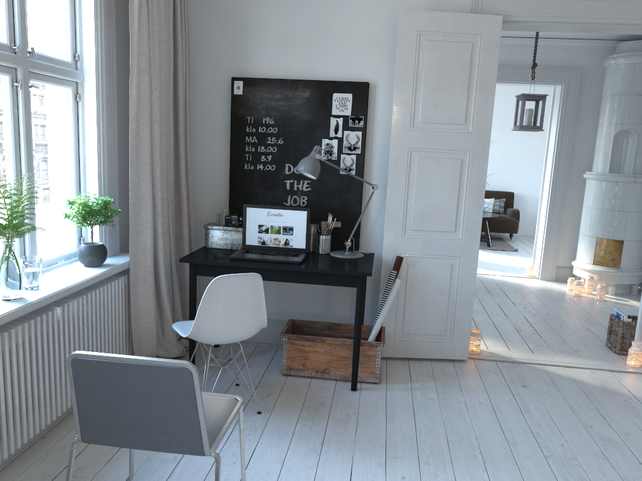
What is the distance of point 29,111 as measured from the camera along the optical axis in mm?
2662

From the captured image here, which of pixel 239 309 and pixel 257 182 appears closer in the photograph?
pixel 239 309

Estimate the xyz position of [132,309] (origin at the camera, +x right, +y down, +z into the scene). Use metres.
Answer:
(-1.12, 0.35, 3.32)

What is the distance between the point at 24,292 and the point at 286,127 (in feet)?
6.64

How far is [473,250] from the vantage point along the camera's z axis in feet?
12.6

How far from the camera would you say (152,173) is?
11.0ft

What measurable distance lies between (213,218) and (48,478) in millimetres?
2118

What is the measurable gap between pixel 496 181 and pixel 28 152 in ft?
30.4

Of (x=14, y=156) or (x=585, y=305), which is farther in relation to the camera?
(x=585, y=305)

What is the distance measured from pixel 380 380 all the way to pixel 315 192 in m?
1.35

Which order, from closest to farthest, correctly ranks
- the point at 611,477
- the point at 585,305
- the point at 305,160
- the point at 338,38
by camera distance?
the point at 611,477 < the point at 305,160 < the point at 338,38 < the point at 585,305

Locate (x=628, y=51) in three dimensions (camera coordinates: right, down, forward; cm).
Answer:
(326, -212, 589)

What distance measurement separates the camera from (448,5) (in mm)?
3648

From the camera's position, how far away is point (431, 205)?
376 centimetres

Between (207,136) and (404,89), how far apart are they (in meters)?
1.42

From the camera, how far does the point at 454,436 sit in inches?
115

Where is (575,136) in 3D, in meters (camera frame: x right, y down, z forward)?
(3.00, -1.35, 6.54)

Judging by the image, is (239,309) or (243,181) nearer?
(239,309)

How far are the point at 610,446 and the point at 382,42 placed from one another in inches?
110

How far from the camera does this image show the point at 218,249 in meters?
3.71

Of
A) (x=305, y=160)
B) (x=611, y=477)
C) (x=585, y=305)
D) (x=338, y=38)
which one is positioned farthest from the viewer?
(x=585, y=305)

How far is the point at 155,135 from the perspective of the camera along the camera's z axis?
330cm

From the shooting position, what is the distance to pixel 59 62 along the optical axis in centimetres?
291
